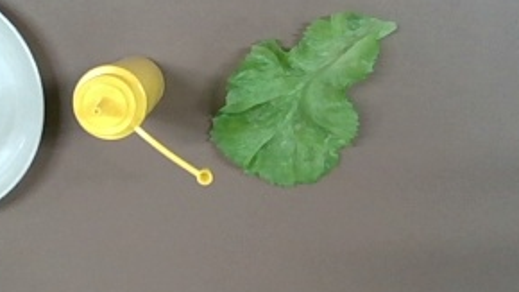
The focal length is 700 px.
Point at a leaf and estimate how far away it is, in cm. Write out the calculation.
Position in the image: (287, 119)
Opposite edges: (265, 180), (326, 16)
Apparent size = √((326 - 265)² + (180 - 16)²) = 175 px
Real size ≈ 14.6 cm
Depth = focal length · real size / apparent size = 700 · 14.6 / 175 = 58.4 cm
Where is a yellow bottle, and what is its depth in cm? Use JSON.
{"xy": [117, 95], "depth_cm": 43.8}
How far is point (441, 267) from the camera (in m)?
0.607
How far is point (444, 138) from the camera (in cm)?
58.4
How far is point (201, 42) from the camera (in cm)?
57.5
